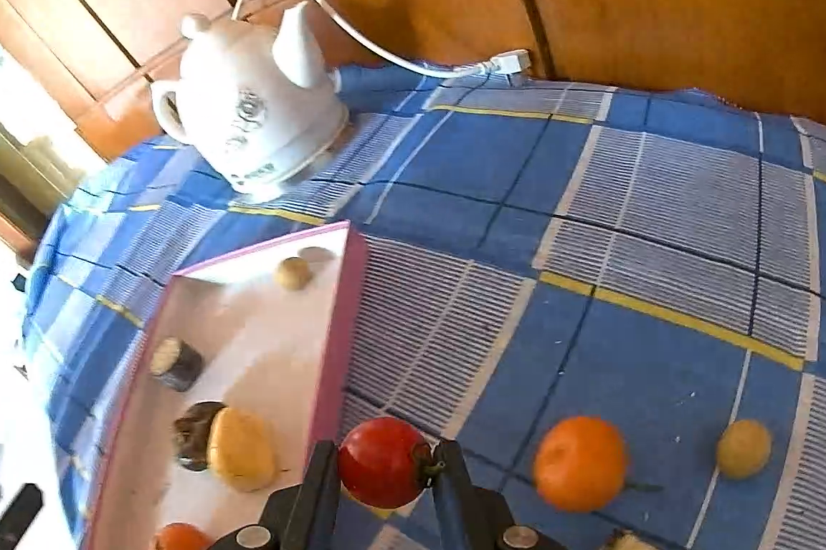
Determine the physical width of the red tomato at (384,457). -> Roughly 2.3 cm
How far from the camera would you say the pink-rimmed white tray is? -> Roughly 29.2 cm
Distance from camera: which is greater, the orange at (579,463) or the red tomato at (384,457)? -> The orange
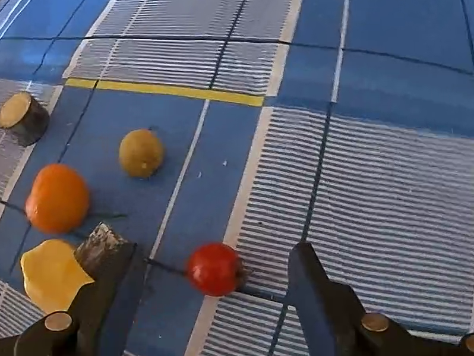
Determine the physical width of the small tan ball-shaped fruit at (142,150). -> Roughly 2.7 cm
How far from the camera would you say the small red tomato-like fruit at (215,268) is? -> Roughly 15.8 cm
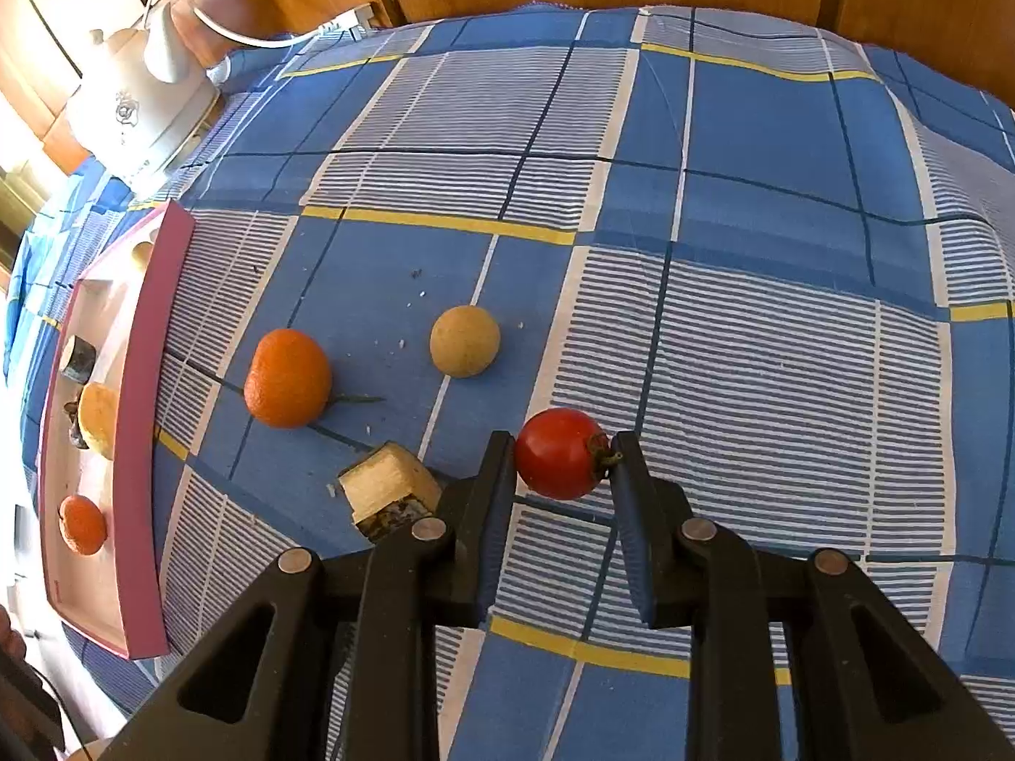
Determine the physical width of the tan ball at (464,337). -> Roughly 2.6 cm
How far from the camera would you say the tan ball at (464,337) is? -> Roughly 15.6 cm
